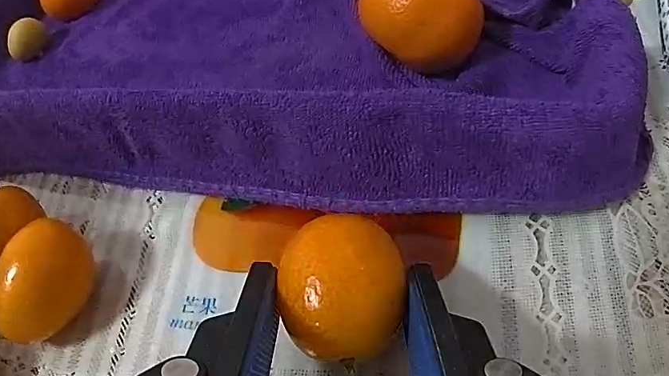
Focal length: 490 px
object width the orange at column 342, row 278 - 2.8 cm
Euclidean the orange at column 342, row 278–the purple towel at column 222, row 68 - 12.4 cm
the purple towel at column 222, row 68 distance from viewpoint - 19.8 cm
